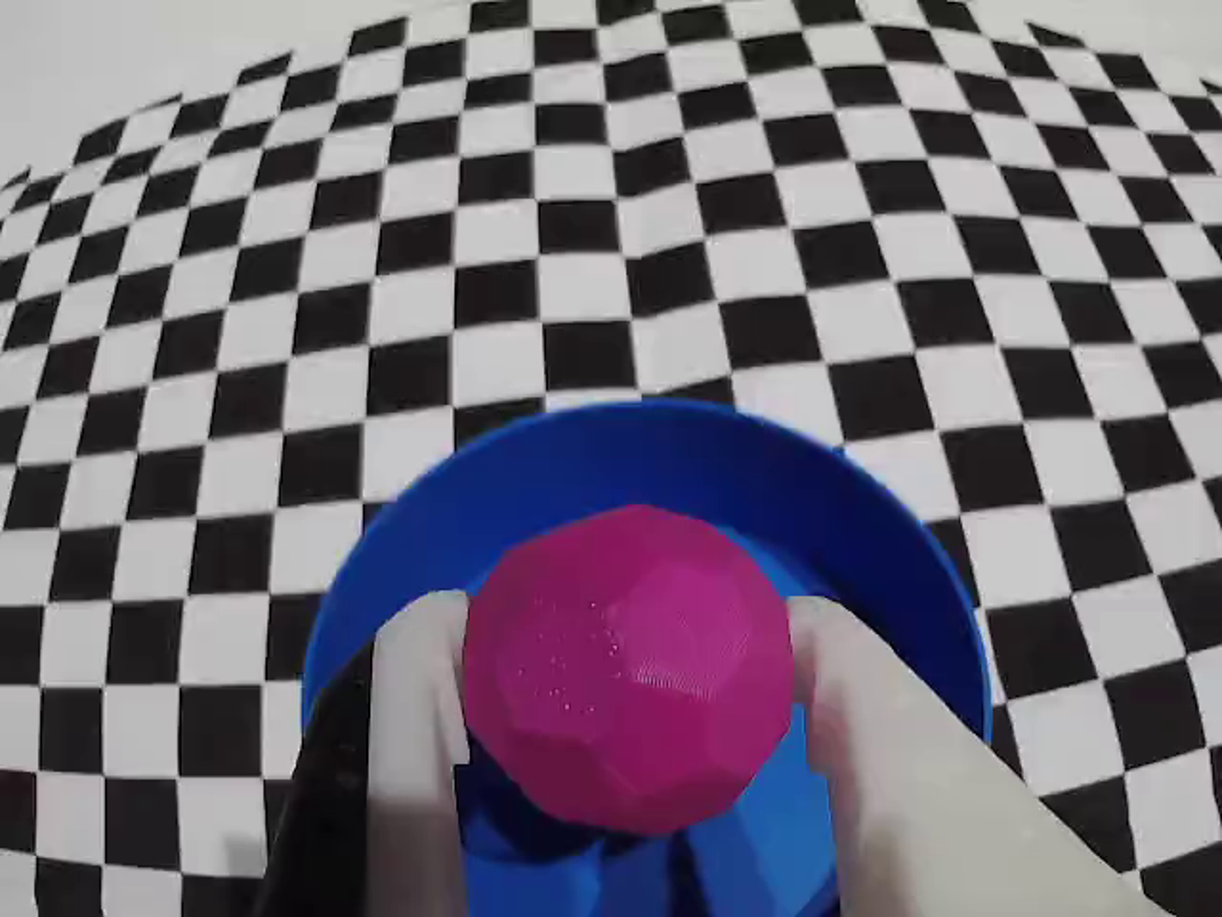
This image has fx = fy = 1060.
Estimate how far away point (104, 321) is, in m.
0.24
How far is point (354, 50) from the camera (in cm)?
30.1
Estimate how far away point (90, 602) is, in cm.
19.5
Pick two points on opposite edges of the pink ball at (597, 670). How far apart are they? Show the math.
Physical span: about 3.5 cm
Edge pixels: (464, 670), (793, 670)
Apparent span = 793 - 464 = 329 px
